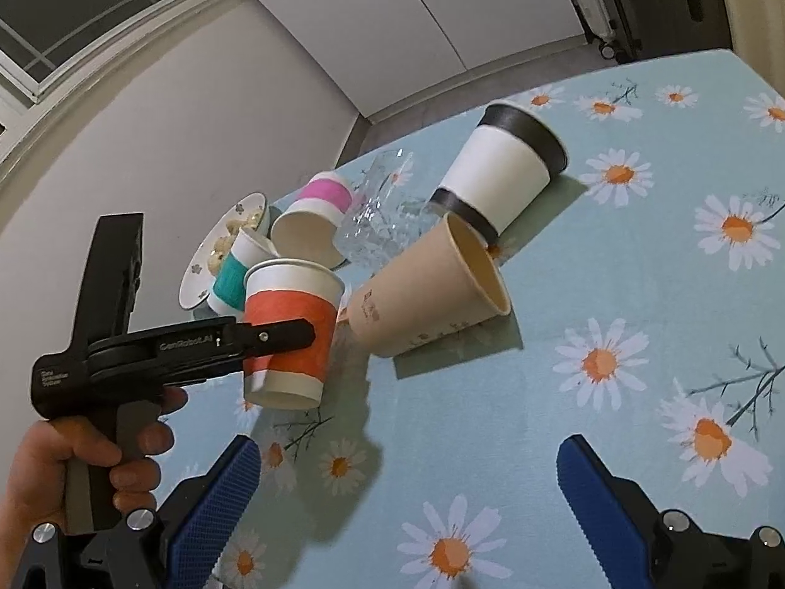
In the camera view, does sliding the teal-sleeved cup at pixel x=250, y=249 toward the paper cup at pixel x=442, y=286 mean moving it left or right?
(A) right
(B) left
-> A
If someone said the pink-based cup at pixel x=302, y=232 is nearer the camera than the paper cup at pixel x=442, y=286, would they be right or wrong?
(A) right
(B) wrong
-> B
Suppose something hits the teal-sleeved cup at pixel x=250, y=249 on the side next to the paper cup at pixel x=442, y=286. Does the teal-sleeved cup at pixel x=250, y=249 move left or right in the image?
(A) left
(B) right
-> A
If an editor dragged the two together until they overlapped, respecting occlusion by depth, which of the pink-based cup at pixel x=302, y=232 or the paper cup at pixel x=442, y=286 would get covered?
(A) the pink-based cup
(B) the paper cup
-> A
